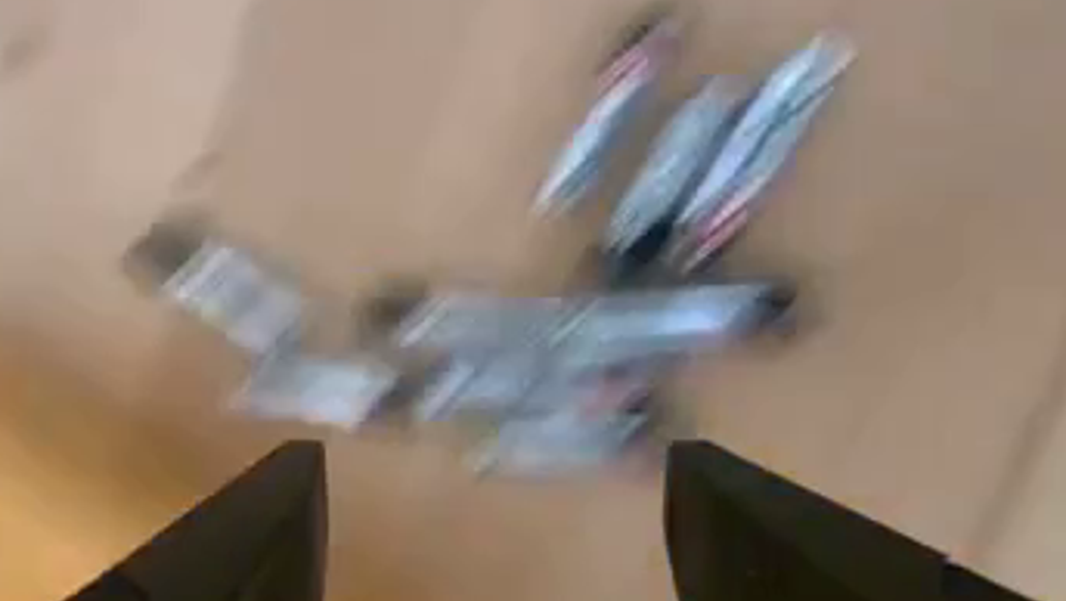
Query: What is the maximum extent of the silvery battery near (209, 277)?
A) 4.0 cm
B) 2.2 cm
C) 7.4 cm
D) 1.2 cm
Result: A) 4.0 cm
Query: In the real world, how wide is the silvery battery near (209, 277) (centimeters)?
Result: 1.8 cm
Query: What's the range from the camera to the silvery battery near (209, 277)?
A) 88.0 cm
B) 22.4 cm
C) 174.5 cm
D) 44.4 cm
Result: B) 22.4 cm
